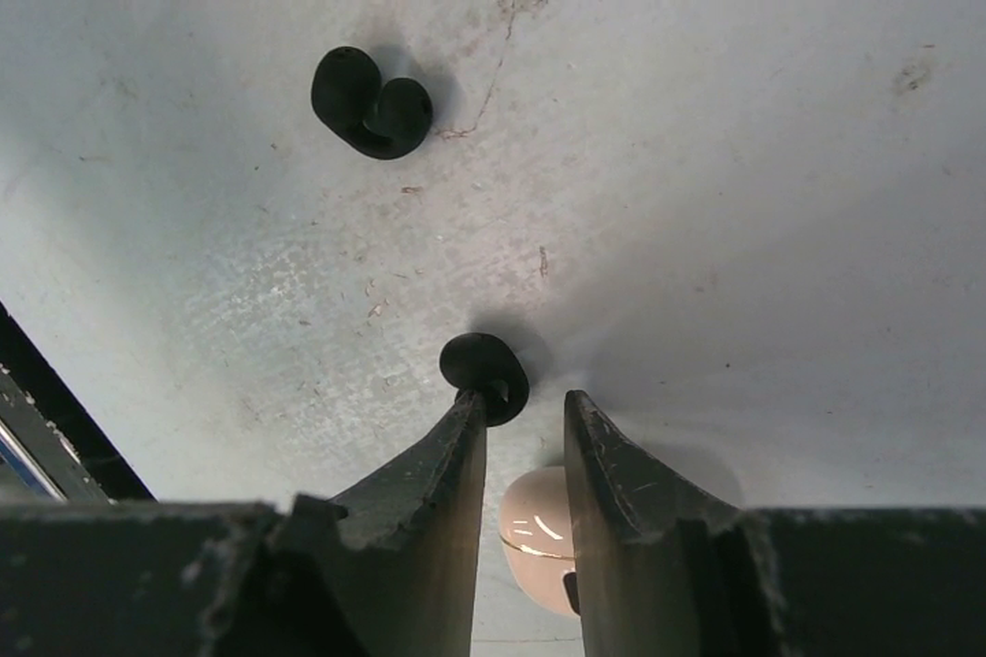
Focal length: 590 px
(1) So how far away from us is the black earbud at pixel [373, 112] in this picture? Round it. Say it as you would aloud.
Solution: thirteen centimetres
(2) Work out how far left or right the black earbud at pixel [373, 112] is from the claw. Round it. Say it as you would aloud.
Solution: left: three centimetres
